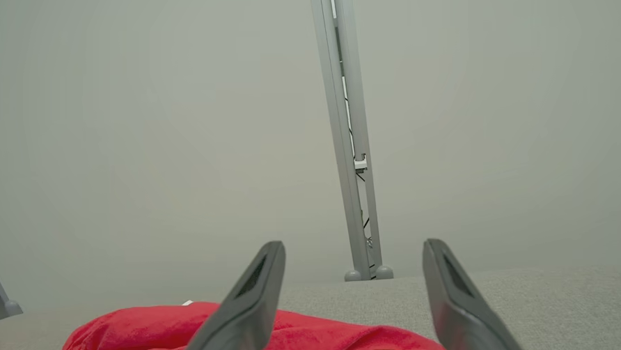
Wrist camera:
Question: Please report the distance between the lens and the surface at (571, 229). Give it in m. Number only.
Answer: 0.639

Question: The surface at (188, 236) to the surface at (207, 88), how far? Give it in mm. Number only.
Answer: 333

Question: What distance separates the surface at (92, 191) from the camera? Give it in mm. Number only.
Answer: 834

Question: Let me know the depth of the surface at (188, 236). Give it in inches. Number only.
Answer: 32.3

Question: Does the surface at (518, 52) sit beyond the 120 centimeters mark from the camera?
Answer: nope

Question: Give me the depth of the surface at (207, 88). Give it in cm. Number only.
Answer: 72.8

